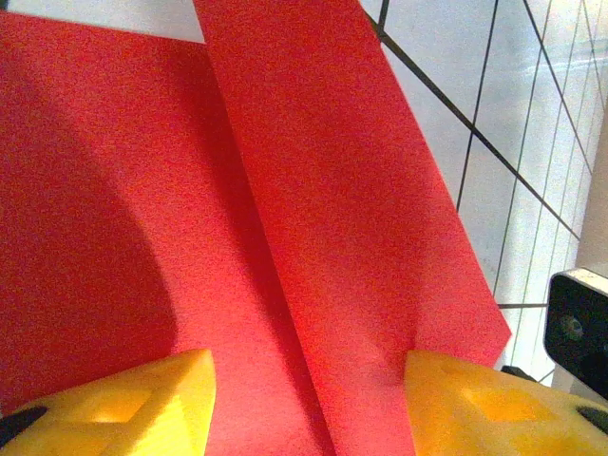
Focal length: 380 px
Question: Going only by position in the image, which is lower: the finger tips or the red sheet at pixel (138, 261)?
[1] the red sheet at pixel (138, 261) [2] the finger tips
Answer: [2]

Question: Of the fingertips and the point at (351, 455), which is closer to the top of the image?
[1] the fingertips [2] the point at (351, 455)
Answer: [1]

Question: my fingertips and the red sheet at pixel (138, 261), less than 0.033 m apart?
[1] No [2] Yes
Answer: [1]

